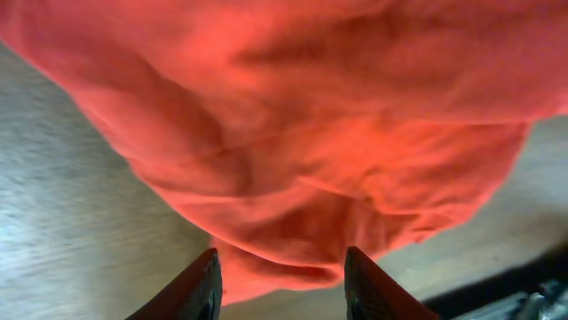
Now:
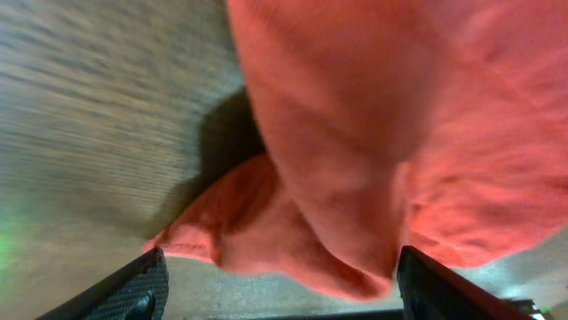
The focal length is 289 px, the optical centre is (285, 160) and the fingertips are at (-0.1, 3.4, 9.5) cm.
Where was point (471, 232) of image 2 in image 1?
[434, 195]
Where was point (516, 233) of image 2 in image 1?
[476, 178]
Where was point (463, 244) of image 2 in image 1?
[437, 206]
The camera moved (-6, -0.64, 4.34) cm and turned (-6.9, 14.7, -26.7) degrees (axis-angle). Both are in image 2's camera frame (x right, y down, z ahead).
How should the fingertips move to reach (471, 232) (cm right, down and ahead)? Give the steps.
Match in image 1: (434, 195)
Lens distortion: small
With the camera's turn undone = (434, 195) rotated by (6.9, -14.7, 26.7) degrees = (330, 201)
Disparity in x = 330 - 471 = -141 px
Pixels from centre = 330 - 285 = 45 px
Depth = (focal length · move right - pixels from centre · move ahead) / disparity = (289 · (-6) - 45 · 4.34) / (-141) = (-1734 - 195.3) / (-141) = -1929.3 / (-141) = 13.7 cm
Right of the camera = (x - centre x) · depth / focal length = (471 - 285) · 13.7 / 289 = 8.8 cm
Down from the camera = (y - centre y) · depth / focal length = (232 - 160) · 13.7 / 289 = 3.4 cm
Offset = (right, down, depth) - fingertips = (8.8, 3.4, 13.7) - (-0.1, 3.4, 9.5) = (8.9, 0.0, 4.2) cm
Would closing now pinch that exact spot? no
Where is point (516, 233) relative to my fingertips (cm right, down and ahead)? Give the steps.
Match in image 1: (476, 178)
Lens distortion: small
With the camera's turn undone = (476, 178) rotated by (6.9, -14.7, 26.7) degrees = (367, 202)
Disparity in x = 367 - 516 = -149 px
Pixels from centre = 367 - 285 = 82 px
Depth = (focal length · move right - pixels from centre · move ahead) / disparity = (289 · (-6) - 82 · 4.34) / (-149) = (-1734 - 355.88) / (-149) = -2089.88 / (-149) = 14.0 cm
Right of the camera ≈ 11.4 cm
Down from the camera ≈ 3.6 cm
Offset = (right, down, depth) - fingertips = (11.4, 3.6, 14.0) - (-0.1, 3.4, 9.5) = (11.5, 0.2, 4.5) cm
Would closing now pinch that exact spot? no
